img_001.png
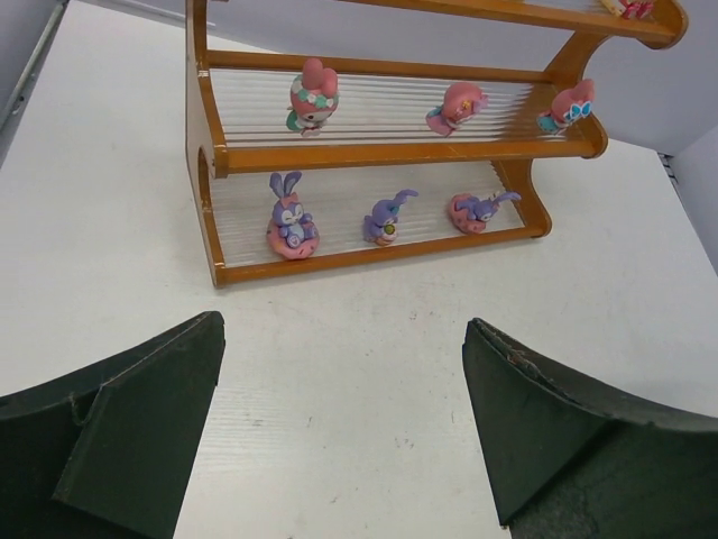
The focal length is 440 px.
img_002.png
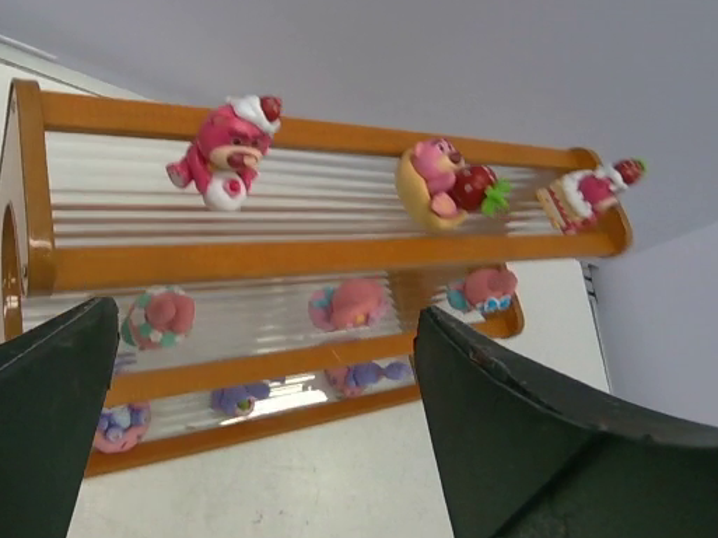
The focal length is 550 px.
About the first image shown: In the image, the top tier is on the right.
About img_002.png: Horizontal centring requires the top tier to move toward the right.
